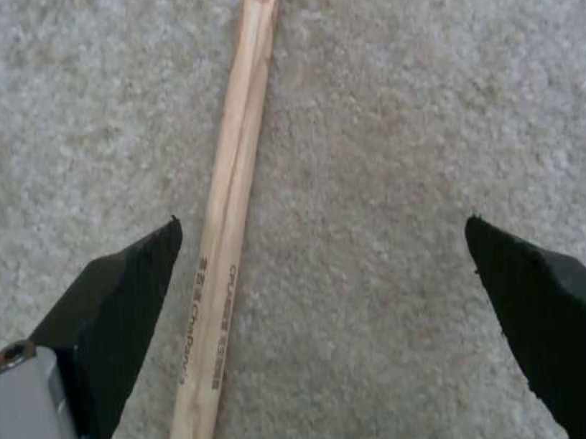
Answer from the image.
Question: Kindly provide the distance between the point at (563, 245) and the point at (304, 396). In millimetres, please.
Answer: 110

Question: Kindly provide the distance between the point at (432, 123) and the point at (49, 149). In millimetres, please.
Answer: 166

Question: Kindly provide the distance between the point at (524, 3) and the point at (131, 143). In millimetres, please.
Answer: 170

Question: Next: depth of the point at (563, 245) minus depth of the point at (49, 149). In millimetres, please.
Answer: -26

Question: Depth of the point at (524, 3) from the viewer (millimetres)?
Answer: 140

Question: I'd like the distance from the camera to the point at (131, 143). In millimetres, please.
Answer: 153

